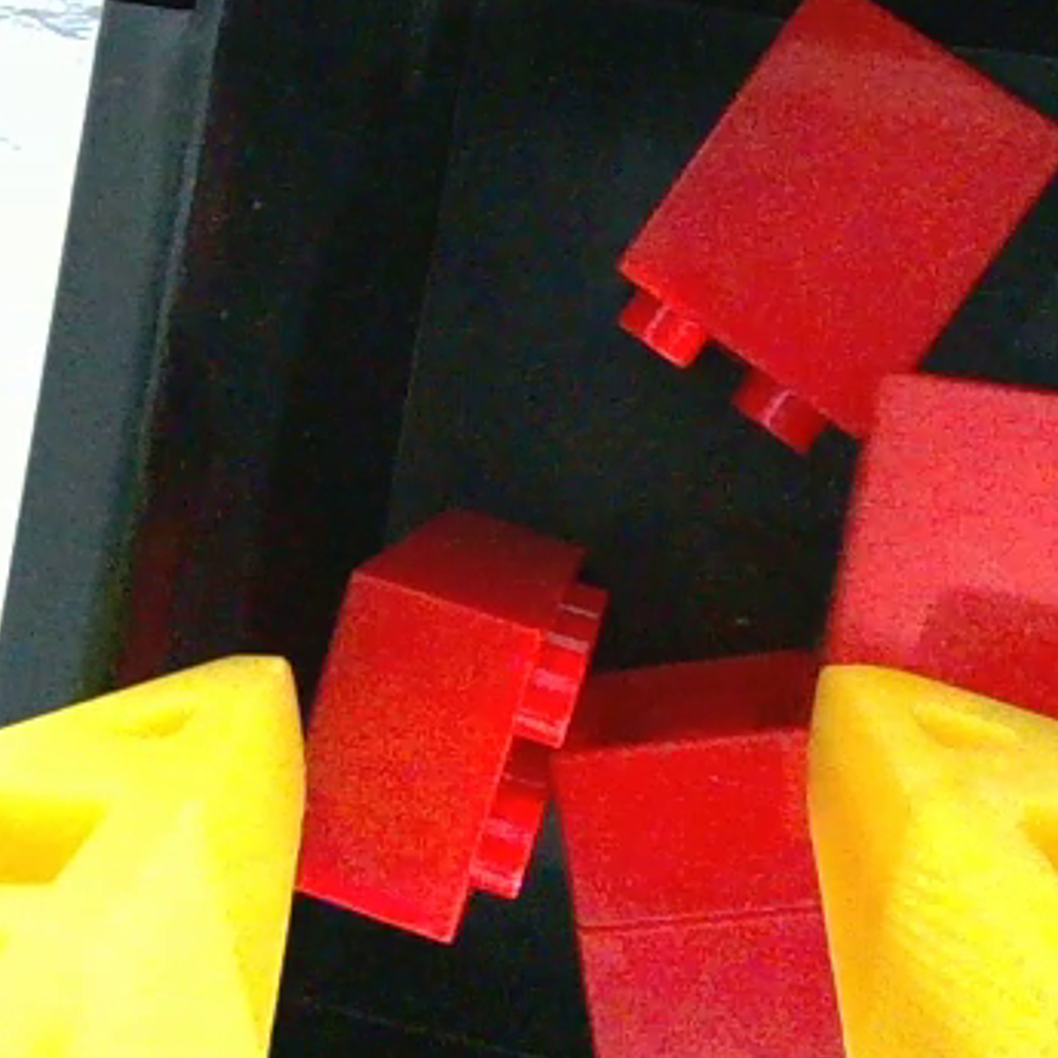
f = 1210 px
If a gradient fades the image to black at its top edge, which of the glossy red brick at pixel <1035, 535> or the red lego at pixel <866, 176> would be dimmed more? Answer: the red lego
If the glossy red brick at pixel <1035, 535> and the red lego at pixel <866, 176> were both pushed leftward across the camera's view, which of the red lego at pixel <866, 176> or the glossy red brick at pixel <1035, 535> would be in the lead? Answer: the red lego
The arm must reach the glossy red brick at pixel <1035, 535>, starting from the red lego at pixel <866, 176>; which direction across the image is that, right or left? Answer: right
